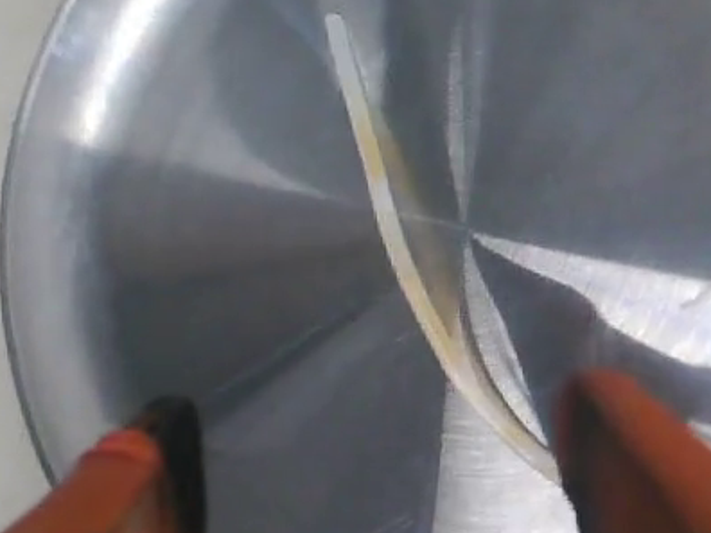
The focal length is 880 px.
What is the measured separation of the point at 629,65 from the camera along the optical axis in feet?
0.727

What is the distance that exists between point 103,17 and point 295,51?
5.7 centimetres

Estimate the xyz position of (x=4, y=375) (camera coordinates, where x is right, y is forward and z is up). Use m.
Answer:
(-0.105, 0.271, -0.032)

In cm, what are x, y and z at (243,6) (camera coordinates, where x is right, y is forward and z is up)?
(-3.2, 25.0, 7.4)

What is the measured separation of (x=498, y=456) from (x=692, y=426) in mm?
48

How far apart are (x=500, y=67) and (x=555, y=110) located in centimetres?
1.9

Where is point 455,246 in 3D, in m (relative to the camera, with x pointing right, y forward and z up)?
(0.026, 0.233, 0.005)

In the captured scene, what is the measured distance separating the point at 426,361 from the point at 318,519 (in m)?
0.051

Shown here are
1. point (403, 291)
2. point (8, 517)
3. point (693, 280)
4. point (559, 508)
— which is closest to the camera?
point (559, 508)

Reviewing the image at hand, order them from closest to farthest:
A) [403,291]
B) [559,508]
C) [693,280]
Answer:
[559,508]
[693,280]
[403,291]

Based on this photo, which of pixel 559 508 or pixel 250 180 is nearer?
pixel 559 508

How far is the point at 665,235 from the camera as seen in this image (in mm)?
219

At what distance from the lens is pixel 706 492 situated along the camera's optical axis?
0.087 meters

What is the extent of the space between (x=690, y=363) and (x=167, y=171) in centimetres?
15.0

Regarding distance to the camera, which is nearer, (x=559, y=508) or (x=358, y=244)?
(x=559, y=508)

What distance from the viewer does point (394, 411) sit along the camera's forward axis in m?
0.236

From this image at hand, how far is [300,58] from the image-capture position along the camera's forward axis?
0.246 m

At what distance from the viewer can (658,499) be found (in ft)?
0.286

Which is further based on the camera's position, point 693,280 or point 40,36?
point 40,36

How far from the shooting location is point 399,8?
238 millimetres

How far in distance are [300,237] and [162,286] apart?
43 millimetres

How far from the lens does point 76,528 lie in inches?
3.37

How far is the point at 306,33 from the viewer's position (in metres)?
0.245
